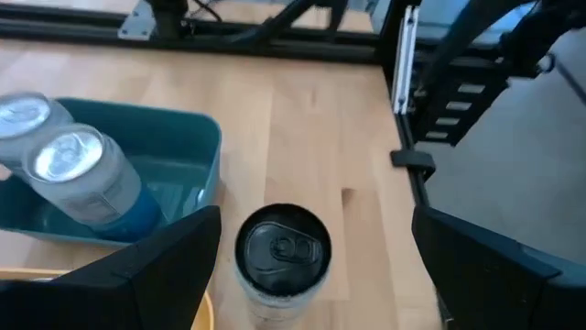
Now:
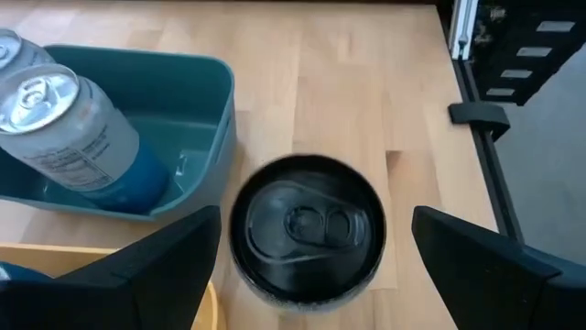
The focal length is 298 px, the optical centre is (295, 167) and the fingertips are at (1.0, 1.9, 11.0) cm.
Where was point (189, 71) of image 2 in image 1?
[183, 124]
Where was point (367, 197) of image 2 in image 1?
[321, 230]
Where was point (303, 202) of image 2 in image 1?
[281, 234]
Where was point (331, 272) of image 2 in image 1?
[299, 277]
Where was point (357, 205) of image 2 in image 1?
[314, 236]
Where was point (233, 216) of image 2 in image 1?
[237, 245]
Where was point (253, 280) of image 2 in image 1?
[252, 285]
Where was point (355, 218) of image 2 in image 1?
[313, 244]
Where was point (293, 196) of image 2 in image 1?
[274, 231]
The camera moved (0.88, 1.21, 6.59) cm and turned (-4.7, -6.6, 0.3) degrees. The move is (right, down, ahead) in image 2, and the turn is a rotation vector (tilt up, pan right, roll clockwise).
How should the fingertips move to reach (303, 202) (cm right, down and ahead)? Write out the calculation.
In image 1: (281, 234)
Lens distortion: small, but there's too little parallax to triangulate reliably
Estimated depth ≈ 10.7 cm
Right of the camera = (x - centre x) * depth / focal length = (303 - 295) * 10.7 / 298 = 0.3 cm
Down from the camera = (y - centre y) * depth / focal length = (202 - 167) * 10.7 / 298 = 1.3 cm
Offset = (right, down, depth) - fingertips = (0.3, 1.3, 10.7) - (1.0, 1.9, 11.0) = (-0.7, -0.6, -0.3) cm
Between the fingers? yes
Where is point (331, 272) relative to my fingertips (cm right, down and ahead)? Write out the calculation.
In image 1: (299, 277)
Lens distortion: small
With the camera's turn undone = (299, 277) rotated by (4.7, 6.6, -0.3) degrees = (334, 251)
Shift in y = 251 - 272 = -21 px
Pixels from centre = 251 - 167 = 84 px
Depth = (focal length * move down - pixels from centre * move ahead) / shift = (298 * 1.21 - 84 * 6.59) / (-21) = (360.58 - 553.56) / (-21) = -192.98 / (-21) = 9.2 cm
Right of the camera = (x - centre x) * depth / focal length = (331 - 295) * 9.2 / 298 = 1.1 cm
Down from the camera = (y - centre y) * depth / focal length = (272 - 167) * 9.2 / 298 = 3.2 cm
Offset = (right, down, depth) - fingertips = (1.1, 3.2, 9.2) - (1.0, 1.9, 11.0) = (0.1, 1.3, -1.8) cm
Between the fingers? yes
